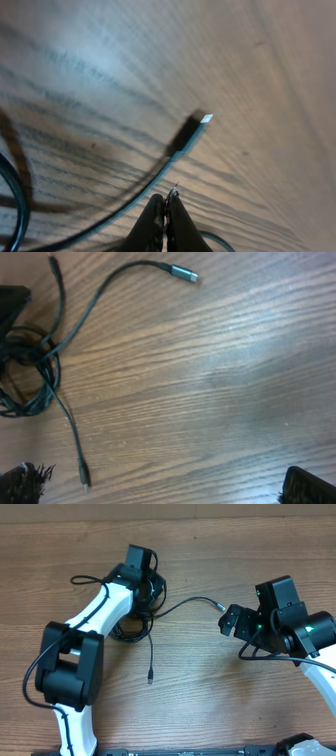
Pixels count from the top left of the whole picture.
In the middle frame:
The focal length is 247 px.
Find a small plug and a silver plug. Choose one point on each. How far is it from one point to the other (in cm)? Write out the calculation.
Small plug: at (83, 475), depth ≈ 35.5 cm
Silver plug: at (185, 273), depth ≈ 26.1 cm
Difference in the image plane ≈ 28.6 cm
Depth difference = 35.5 - 26.1 = 9.4 cm
Total distance = sqrt(difference in the image plane^2 + depth difference^2) = sqrt(28.6^2 + 9.4^2) = 30.1 cm
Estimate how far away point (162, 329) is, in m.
0.286
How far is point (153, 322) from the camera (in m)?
0.289
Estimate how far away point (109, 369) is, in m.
0.320
